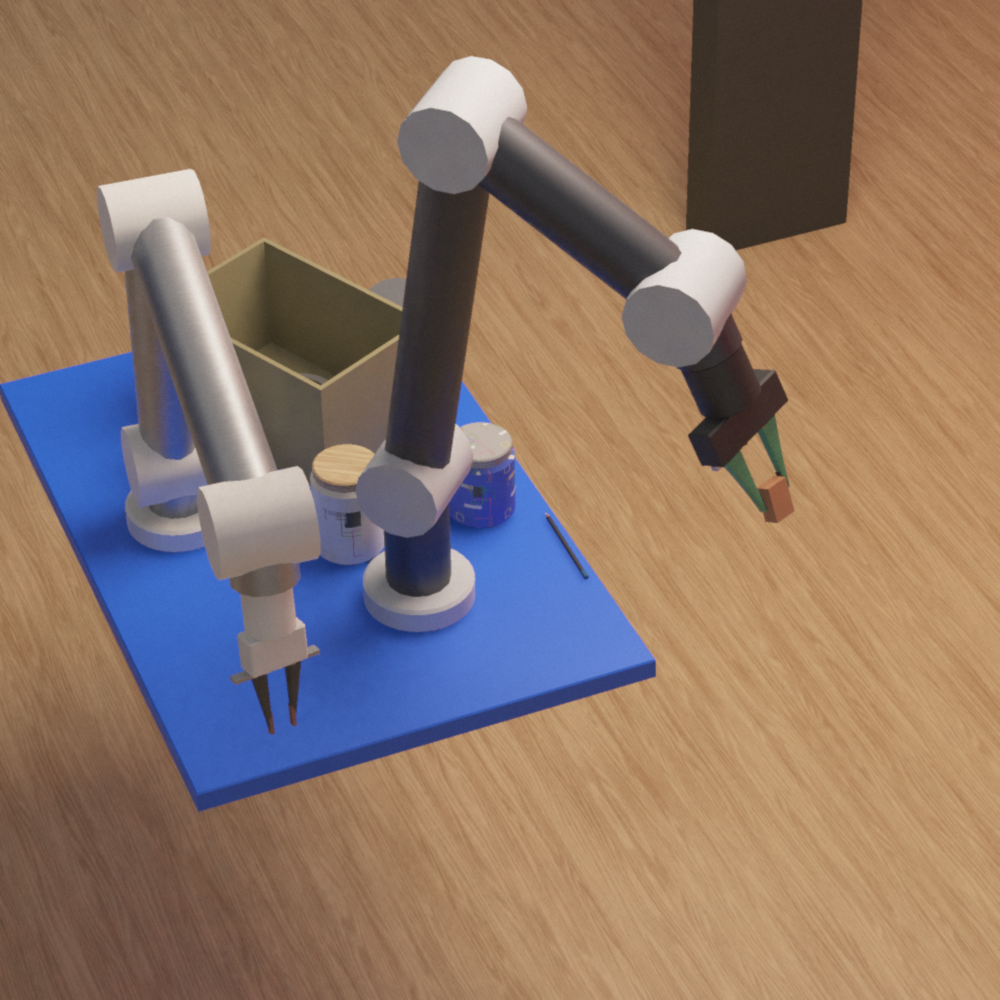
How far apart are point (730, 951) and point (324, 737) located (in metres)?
0.950

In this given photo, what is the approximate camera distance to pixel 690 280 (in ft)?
10.267

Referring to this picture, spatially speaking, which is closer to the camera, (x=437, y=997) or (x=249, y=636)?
(x=249, y=636)

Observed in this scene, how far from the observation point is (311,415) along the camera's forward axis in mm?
3719

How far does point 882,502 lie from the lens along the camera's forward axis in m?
4.916

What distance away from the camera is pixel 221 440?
319.5 cm

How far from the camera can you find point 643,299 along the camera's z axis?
313.9 centimetres

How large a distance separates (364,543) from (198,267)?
1.558 feet

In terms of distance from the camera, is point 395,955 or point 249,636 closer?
point 249,636

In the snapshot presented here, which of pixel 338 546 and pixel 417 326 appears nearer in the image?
pixel 417 326

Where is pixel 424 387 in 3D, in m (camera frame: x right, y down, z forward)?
(-0.087, -0.129, 3.361)

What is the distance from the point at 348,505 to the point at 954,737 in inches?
50.44

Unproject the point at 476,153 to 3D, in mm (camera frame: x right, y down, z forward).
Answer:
(-25, -369, 3111)

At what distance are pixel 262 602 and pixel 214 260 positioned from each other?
240.2cm

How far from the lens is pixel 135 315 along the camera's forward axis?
3490mm

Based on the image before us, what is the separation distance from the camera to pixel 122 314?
537.3 centimetres

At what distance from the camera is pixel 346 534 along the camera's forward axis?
3.636 m
